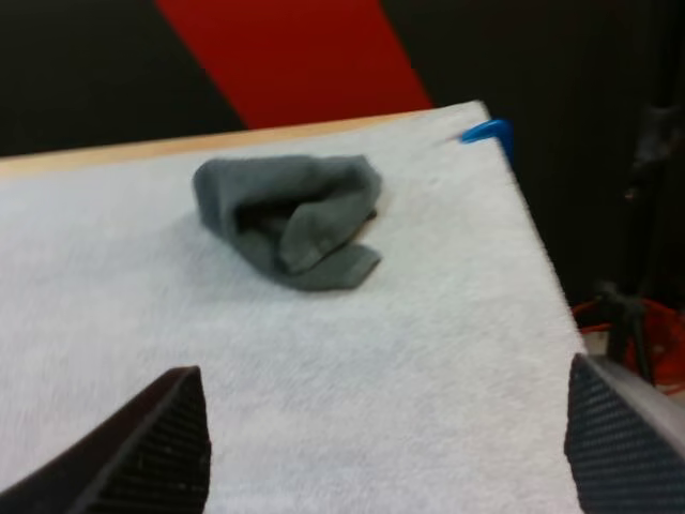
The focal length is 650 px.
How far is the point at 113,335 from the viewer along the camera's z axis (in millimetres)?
516

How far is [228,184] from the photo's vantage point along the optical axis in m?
0.542

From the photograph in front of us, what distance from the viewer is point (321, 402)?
441 mm

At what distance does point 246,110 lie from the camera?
1040mm

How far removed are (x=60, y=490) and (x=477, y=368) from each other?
0.398m

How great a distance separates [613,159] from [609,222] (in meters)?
0.132

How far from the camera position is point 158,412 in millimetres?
93

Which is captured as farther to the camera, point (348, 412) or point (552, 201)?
point (552, 201)

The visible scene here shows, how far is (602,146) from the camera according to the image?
1.049 m

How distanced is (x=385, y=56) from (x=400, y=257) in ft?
1.701

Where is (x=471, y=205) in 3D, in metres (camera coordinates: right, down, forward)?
(0.111, -0.057, 0.599)

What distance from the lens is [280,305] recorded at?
0.521 m

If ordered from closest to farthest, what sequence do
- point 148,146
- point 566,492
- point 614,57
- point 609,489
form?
point 609,489, point 566,492, point 148,146, point 614,57

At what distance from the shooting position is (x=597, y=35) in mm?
937

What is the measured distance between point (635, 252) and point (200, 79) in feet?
2.276

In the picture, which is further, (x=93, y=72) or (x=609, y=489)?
(x=93, y=72)

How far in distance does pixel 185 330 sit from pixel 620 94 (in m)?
0.780

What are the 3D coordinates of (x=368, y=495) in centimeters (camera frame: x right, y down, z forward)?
(1.1, 13.4, 38.3)

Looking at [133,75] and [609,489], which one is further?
[133,75]

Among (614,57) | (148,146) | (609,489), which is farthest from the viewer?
(614,57)

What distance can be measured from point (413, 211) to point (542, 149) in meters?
0.540

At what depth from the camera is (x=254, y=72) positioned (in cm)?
99.6

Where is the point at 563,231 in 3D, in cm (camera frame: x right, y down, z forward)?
(38.0, -6.3, 116.8)
